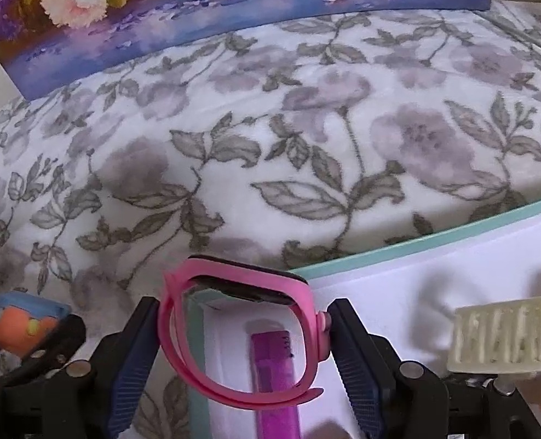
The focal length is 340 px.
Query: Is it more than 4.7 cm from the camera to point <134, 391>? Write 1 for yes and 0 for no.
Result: 1
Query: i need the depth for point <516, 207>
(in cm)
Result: 17.5 cm
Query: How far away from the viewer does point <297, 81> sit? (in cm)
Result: 25.1 cm
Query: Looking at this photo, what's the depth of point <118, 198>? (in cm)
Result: 23.6 cm
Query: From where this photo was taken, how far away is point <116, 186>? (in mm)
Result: 241 mm
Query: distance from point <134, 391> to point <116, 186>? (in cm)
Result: 19.6 cm
